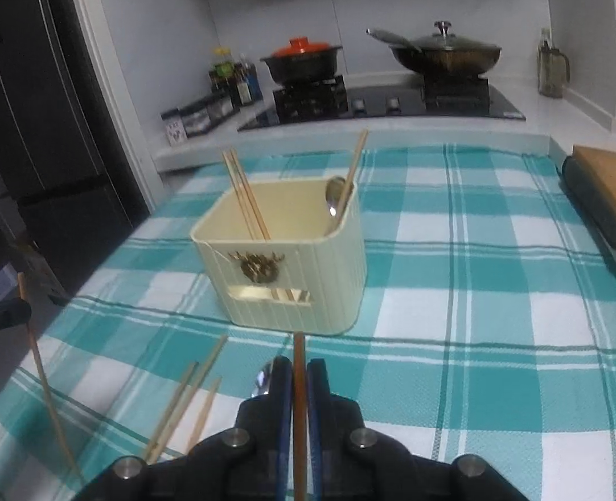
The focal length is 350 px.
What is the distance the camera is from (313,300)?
0.335 metres

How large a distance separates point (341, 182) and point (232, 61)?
103.2 cm

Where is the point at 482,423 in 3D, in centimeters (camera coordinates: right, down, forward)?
(15.1, 14.4, 24.6)

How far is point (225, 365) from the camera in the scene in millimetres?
355

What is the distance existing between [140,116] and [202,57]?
0.412 m

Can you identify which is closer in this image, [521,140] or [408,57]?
[521,140]

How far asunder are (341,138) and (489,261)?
17.92 inches

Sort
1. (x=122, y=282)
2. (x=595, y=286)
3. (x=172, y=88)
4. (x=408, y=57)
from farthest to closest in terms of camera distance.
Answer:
(x=172, y=88)
(x=408, y=57)
(x=122, y=282)
(x=595, y=286)

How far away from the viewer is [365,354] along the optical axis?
0.336 m

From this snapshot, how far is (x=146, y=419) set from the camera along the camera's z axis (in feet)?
1.009

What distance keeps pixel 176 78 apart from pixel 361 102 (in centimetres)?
60.3

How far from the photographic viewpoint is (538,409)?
0.238m

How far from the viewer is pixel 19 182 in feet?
3.677

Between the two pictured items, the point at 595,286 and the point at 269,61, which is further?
the point at 269,61

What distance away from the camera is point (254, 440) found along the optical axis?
7.5 centimetres

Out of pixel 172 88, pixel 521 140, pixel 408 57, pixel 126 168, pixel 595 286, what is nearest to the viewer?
pixel 595 286

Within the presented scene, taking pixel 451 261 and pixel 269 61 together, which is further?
pixel 269 61

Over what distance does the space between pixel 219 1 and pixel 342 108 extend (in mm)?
754

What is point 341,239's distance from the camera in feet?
1.008

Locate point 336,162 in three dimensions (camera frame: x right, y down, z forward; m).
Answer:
(0.061, -0.186, 0.727)

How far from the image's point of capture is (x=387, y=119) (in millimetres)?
758

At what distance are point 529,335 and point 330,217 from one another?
0.260 m

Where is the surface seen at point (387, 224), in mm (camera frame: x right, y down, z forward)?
(119, -39, 511)
